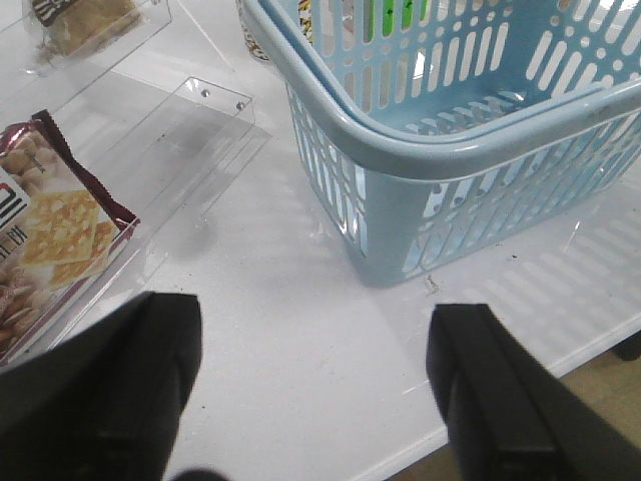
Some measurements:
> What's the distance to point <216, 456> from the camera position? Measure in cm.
That's 32.5 centimeters.
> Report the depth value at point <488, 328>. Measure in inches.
Point <488, 328> sits about 3.9 inches away.
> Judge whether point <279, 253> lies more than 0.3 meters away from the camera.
Yep.
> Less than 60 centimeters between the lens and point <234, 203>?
Yep.
